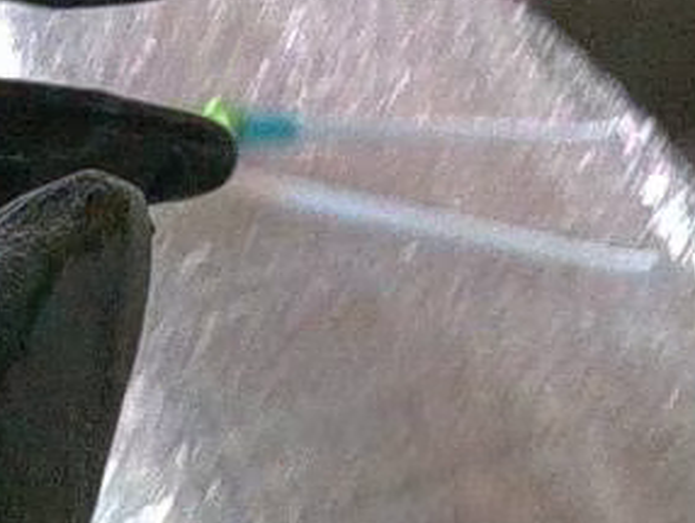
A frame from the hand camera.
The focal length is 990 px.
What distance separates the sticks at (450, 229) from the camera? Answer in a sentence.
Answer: The sticks at (450, 229) lies at roughly 24.8 centimeters from the camera.
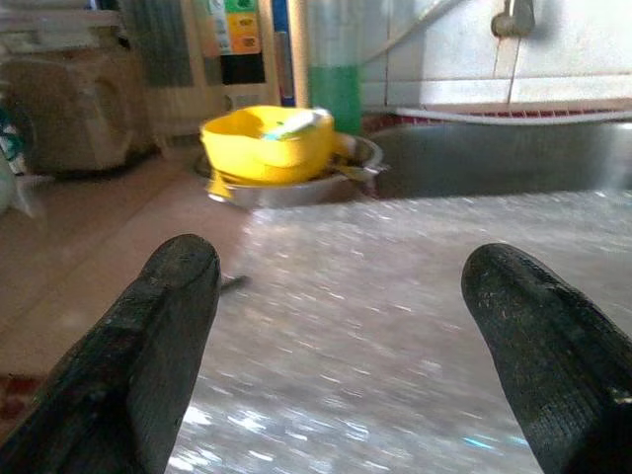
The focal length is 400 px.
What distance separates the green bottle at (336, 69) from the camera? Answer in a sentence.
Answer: The green bottle at (336, 69) lies at roughly 42.8 centimeters from the camera.
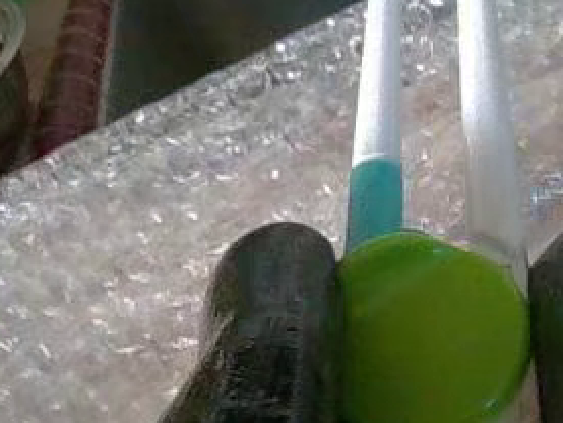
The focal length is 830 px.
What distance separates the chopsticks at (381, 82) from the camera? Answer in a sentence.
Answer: The chopsticks at (381, 82) lies at roughly 12.6 centimeters from the camera.
